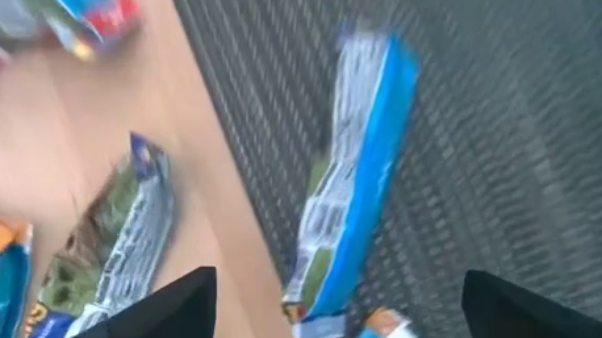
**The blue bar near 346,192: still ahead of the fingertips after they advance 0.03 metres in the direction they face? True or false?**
True.

